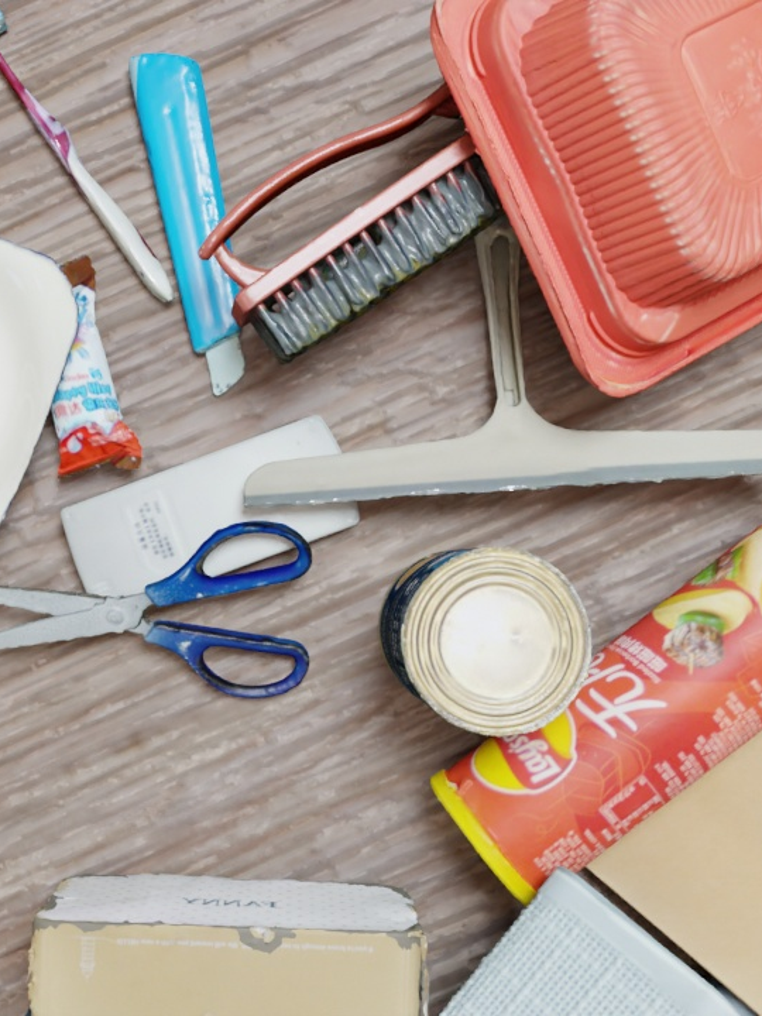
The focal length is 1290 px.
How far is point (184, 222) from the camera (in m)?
0.607
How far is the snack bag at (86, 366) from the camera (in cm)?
61.1
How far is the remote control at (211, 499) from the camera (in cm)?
60.8
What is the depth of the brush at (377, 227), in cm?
55.4
